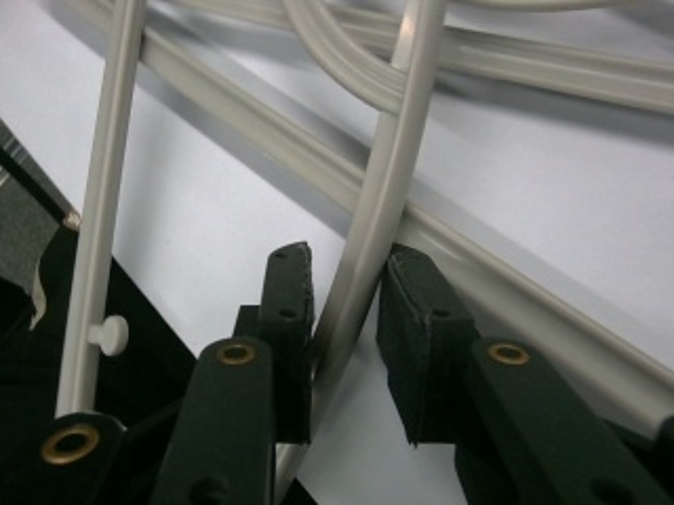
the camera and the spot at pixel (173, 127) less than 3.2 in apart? nope
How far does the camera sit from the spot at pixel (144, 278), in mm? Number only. 134
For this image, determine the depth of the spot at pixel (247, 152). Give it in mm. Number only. 138
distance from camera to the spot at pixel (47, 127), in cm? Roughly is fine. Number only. 17
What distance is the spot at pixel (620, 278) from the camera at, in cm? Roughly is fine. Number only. 10
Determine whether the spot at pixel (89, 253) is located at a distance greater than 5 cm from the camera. yep
